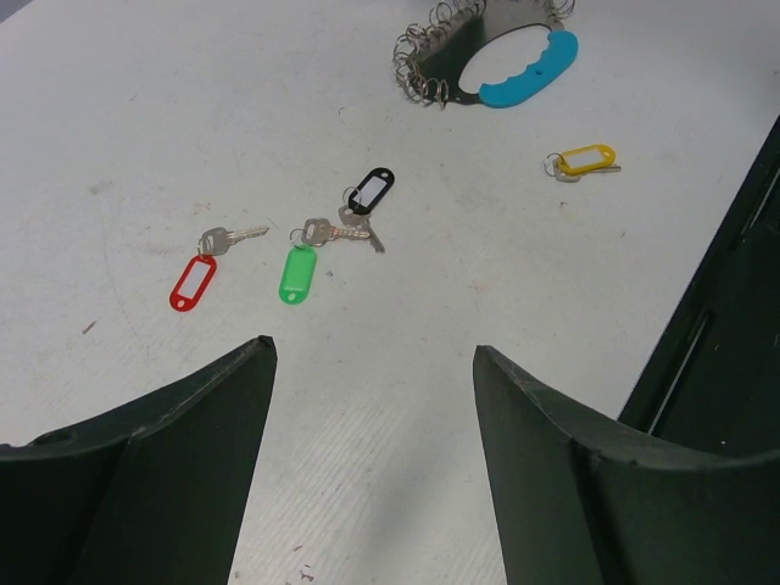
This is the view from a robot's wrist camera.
What move, in meters along the camera axes (x forward, y left, z up), would bring the gripper's fingertips exactly to the green key? 0.216, 0.060, 0.047
Report the 3D vector pointing from the gripper's fingertips to the yellow tag. Axes: x forward, y left, z up. Units: meters. 0.239, -0.162, 0.128
Taking the point where the gripper's fingers meet when closed as the origin, give the x, y, z location of the blue segment in meters along the camera axes, x forward, y left, z up. 0.284, -0.162, 0.239
